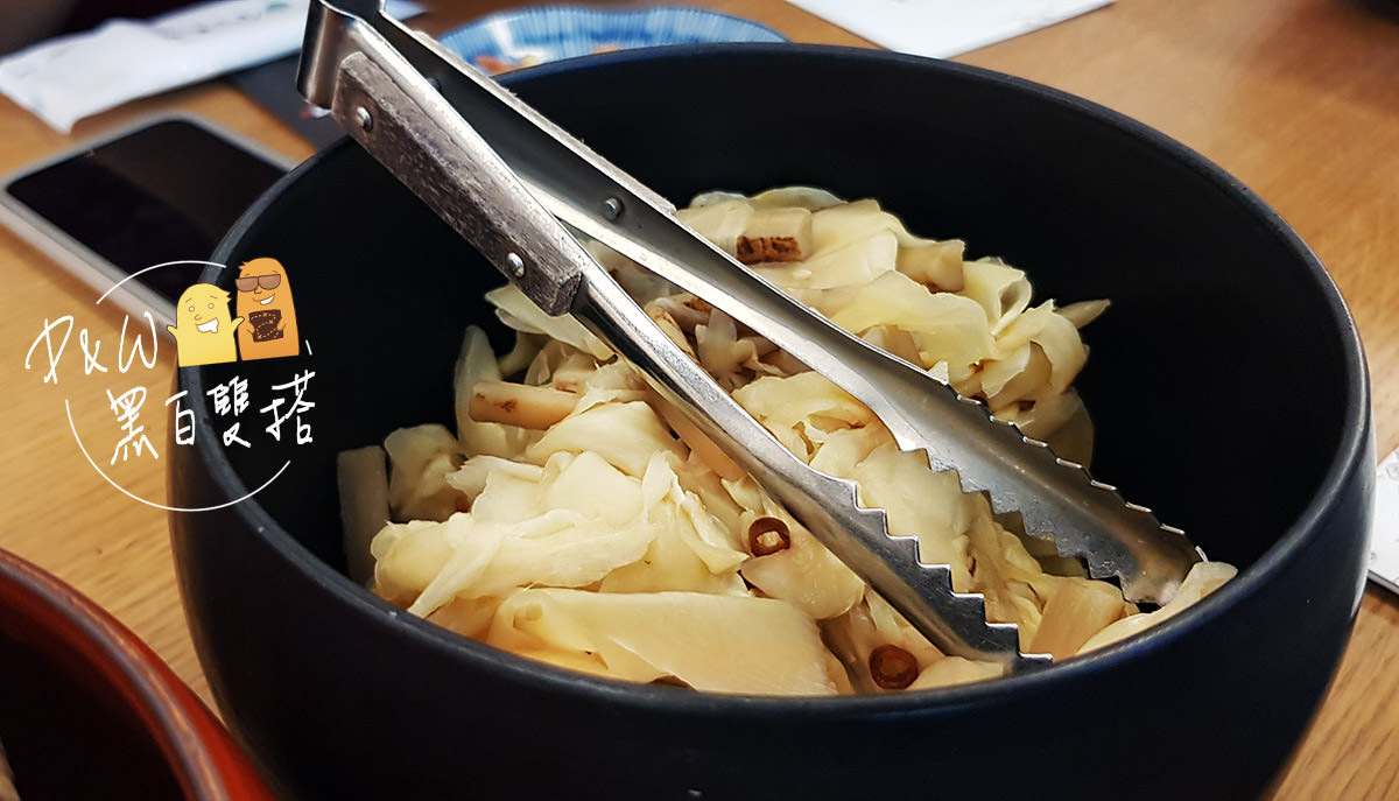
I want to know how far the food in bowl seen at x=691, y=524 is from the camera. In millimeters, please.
299 mm
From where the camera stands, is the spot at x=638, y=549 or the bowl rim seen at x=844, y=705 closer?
the bowl rim seen at x=844, y=705
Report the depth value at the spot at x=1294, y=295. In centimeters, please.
30.0 cm
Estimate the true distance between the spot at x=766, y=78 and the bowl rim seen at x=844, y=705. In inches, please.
7.5 in
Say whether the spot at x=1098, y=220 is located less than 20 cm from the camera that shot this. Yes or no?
no
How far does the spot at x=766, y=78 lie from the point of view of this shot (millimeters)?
371 mm
